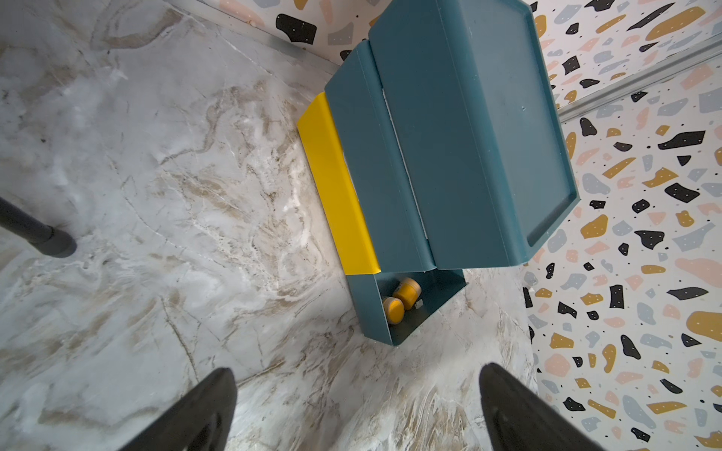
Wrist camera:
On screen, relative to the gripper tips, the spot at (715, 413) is lower.
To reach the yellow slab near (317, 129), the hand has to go left.
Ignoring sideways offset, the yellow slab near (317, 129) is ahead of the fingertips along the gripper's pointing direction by 26 centimeters.
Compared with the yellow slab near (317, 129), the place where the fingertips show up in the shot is lower.
